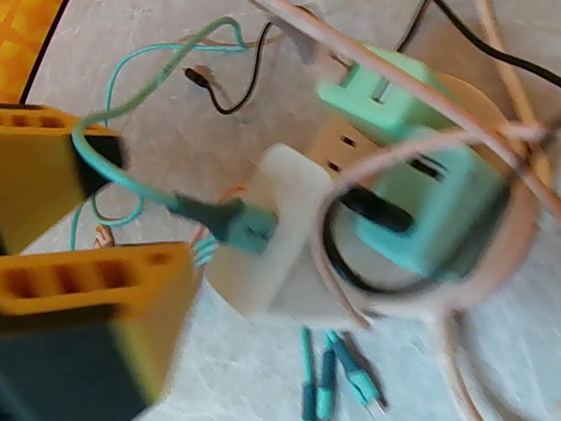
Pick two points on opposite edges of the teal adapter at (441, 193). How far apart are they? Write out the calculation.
Actual size ~ 4.0 cm
Opposite edges: (391, 261), (473, 150)
Size in pixels = sqrt((473 - 391)**2 + (261 - 150)**2) = 138 px
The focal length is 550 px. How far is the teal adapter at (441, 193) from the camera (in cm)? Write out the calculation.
Distance from the camera = focal length * actual size / size in pixels = 550 * 4.0 / 138 = 15.9 cm
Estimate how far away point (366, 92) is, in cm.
17.7
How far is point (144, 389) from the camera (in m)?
0.118
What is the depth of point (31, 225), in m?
0.172
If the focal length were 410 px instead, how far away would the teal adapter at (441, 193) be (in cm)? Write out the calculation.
Distance from the camera = focal length * actual size / size in pixels = 410 * 4.0 / 138 = 11.9 cm
